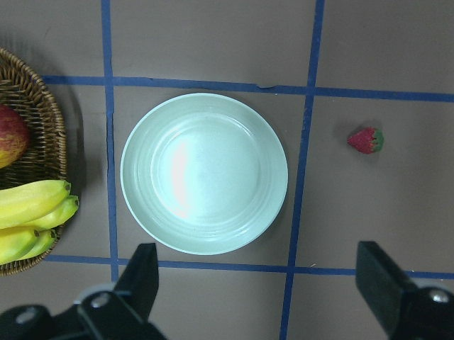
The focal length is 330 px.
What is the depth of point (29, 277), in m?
0.46
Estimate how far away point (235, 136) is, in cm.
39.8
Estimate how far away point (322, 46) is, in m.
0.38
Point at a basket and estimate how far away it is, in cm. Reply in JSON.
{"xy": [24, 92], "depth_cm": 38.3}
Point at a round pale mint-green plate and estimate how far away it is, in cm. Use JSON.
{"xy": [203, 170], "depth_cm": 40.9}
